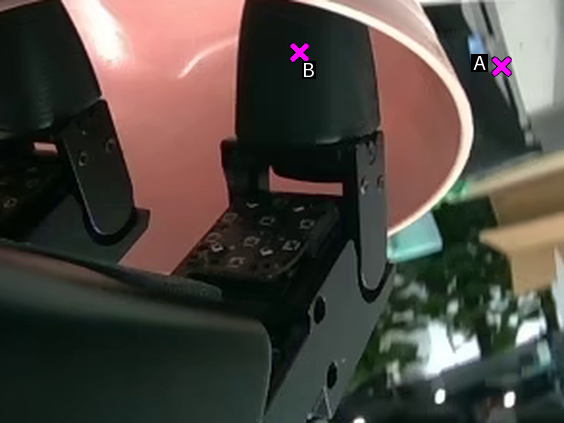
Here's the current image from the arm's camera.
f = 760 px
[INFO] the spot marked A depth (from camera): 106.1 cm
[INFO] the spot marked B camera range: 11.4 cm
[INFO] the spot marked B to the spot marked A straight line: 101.3 cm
